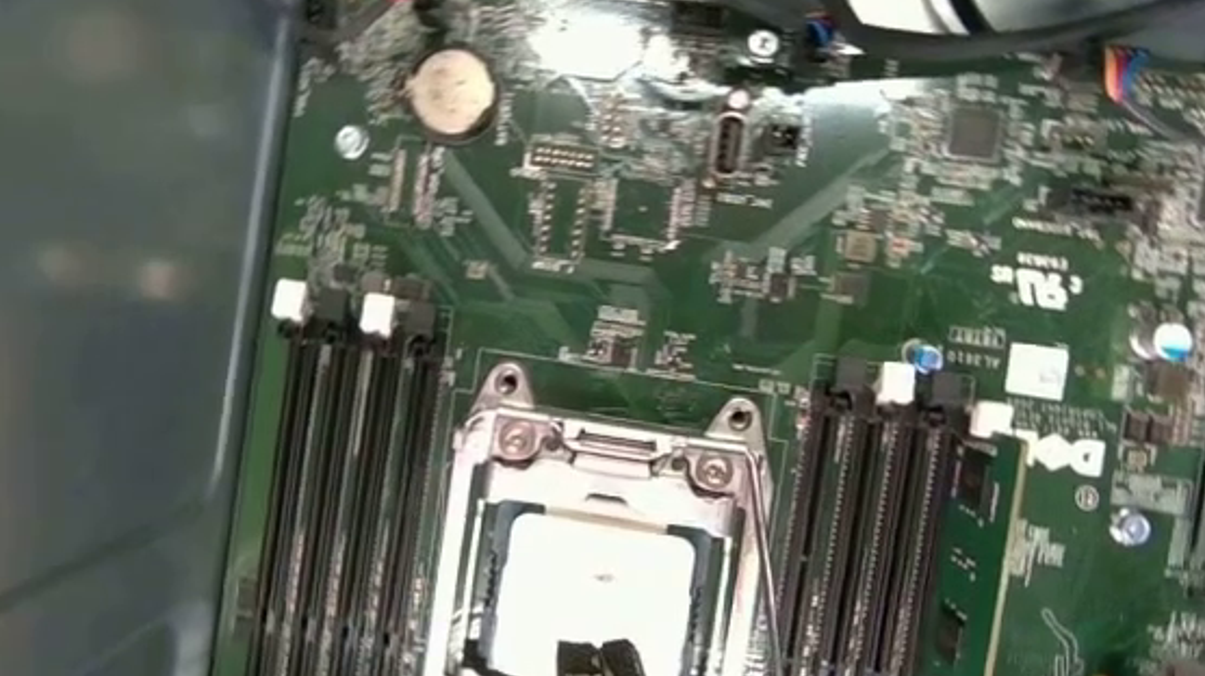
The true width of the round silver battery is 2.1 centimetres.
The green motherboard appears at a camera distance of 20.3 centimetres.
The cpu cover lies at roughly 19.9 centimetres from the camera.
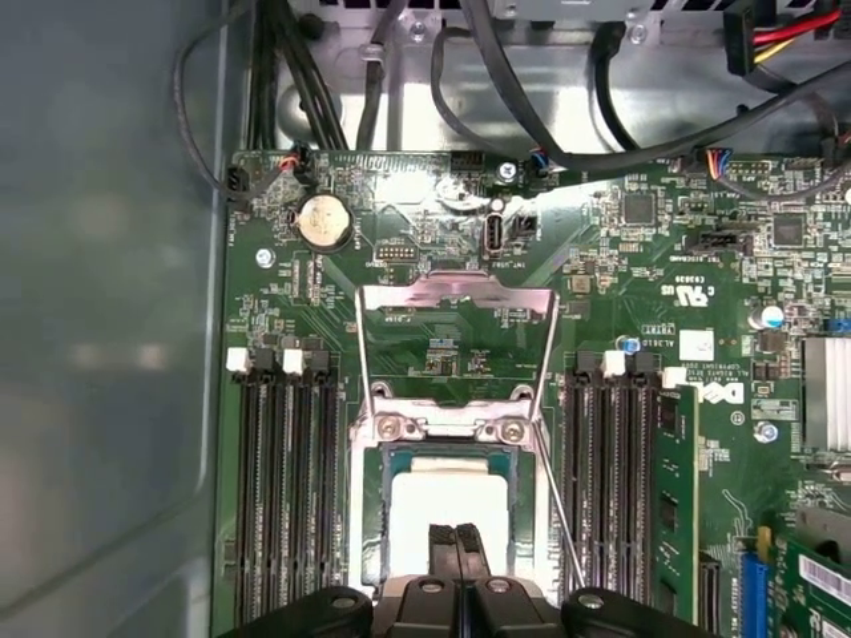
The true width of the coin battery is 2.3 centimetres.
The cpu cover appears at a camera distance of 20.5 centimetres.
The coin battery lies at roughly 20.2 centimetres from the camera.
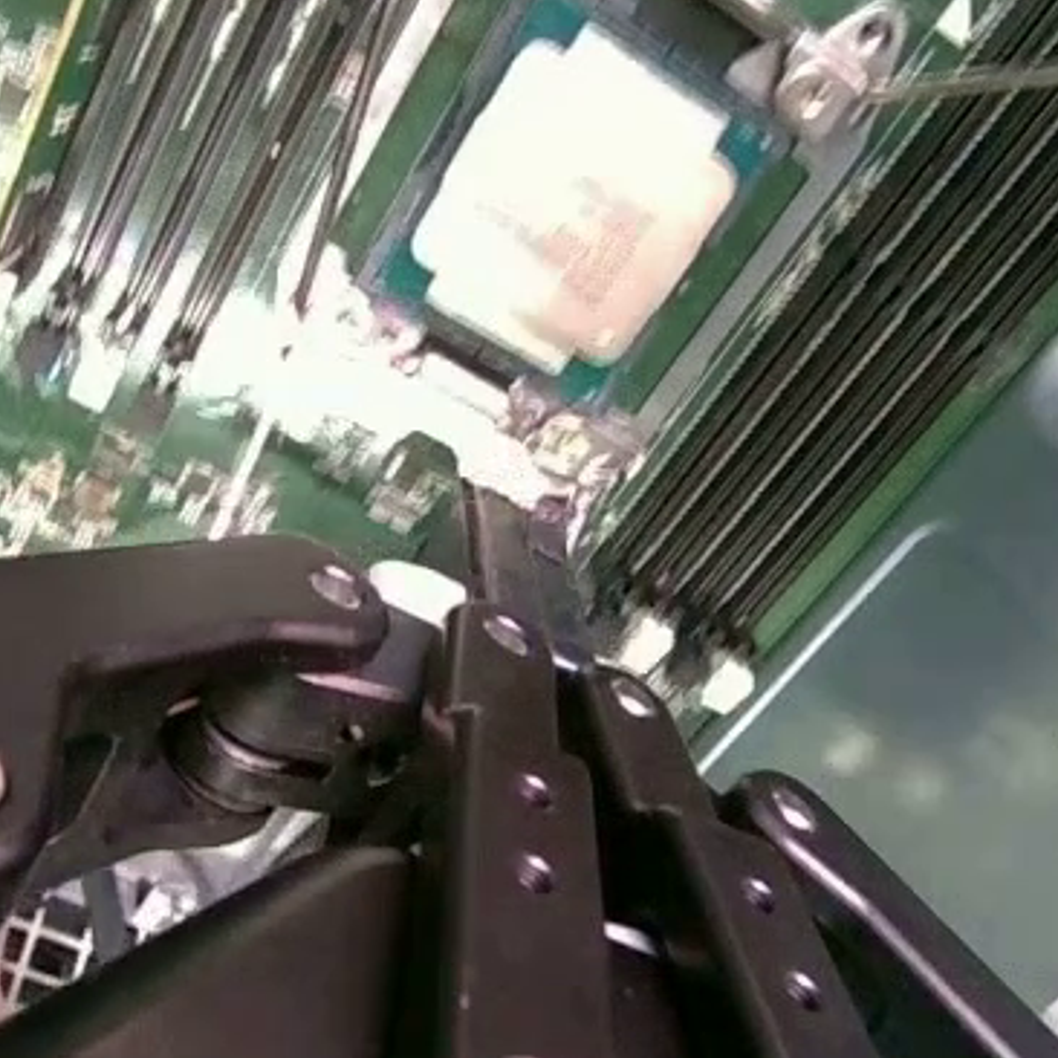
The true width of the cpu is 4.3 centimetres.
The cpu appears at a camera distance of 18.6 centimetres.
